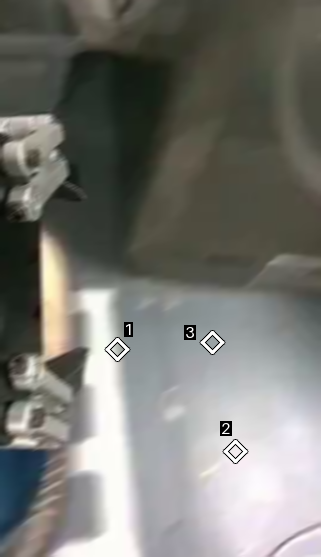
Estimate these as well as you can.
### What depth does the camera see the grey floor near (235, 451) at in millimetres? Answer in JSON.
{"result_mm": 458}

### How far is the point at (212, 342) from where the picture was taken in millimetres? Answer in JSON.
{"result_mm": 521}

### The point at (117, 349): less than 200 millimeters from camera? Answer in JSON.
{"result": false}

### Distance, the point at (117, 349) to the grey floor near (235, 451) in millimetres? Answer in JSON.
{"result_mm": 181}

